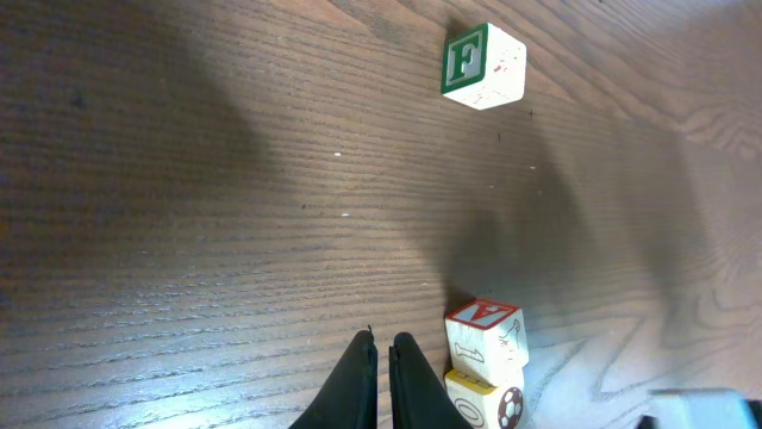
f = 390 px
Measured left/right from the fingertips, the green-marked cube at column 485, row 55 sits 49 mm to the right.
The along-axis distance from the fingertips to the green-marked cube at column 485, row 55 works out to 127 mm.
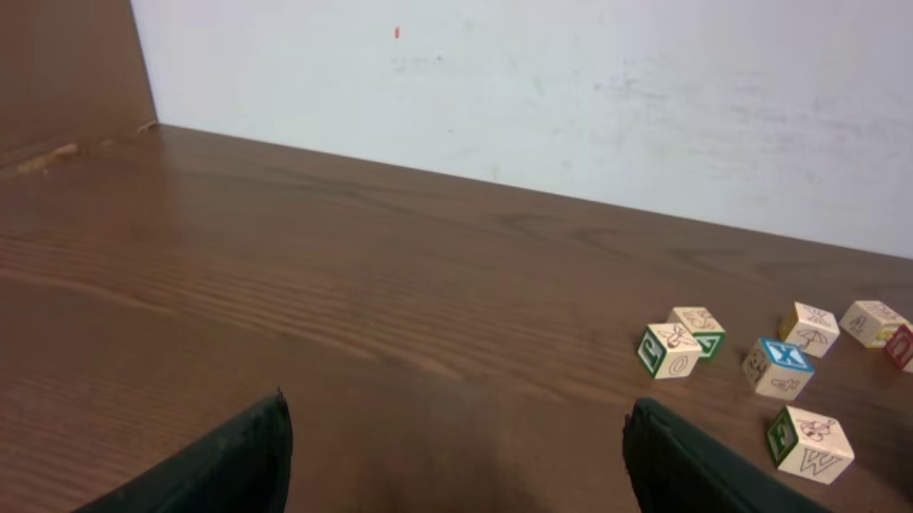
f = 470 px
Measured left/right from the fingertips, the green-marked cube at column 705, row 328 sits 189 mm to the right.
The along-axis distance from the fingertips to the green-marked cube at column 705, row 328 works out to 223 mm.
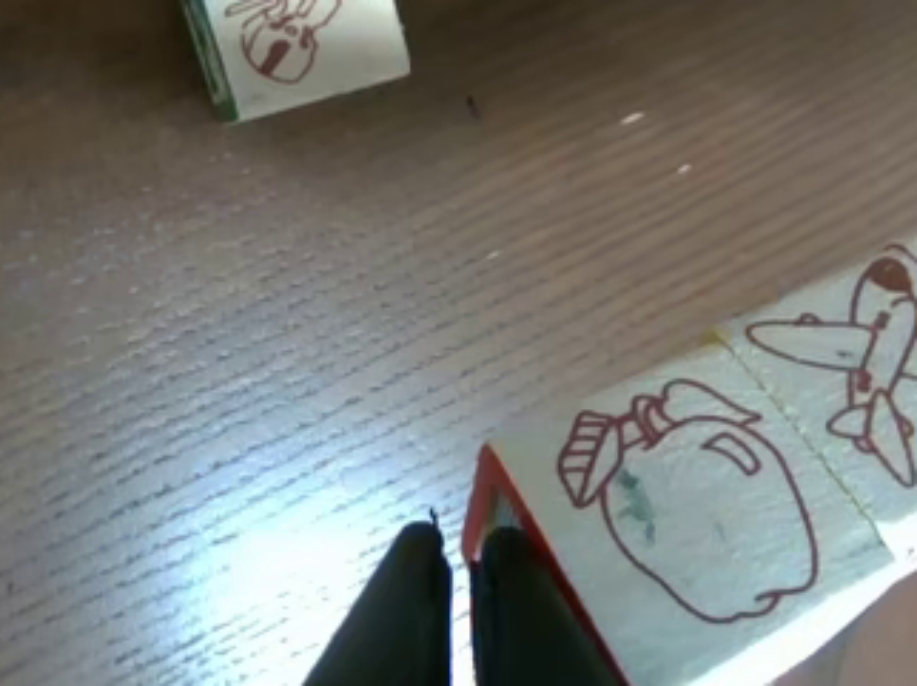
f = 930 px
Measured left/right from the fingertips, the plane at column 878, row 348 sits 47 mm to the right.
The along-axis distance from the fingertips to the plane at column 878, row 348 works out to 16 mm.
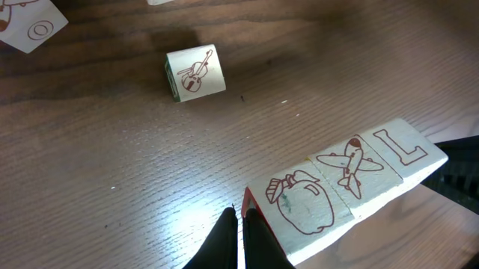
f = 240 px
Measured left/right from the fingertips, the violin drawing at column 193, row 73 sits 28 mm to the left.
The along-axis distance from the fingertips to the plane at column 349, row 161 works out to 16 mm.
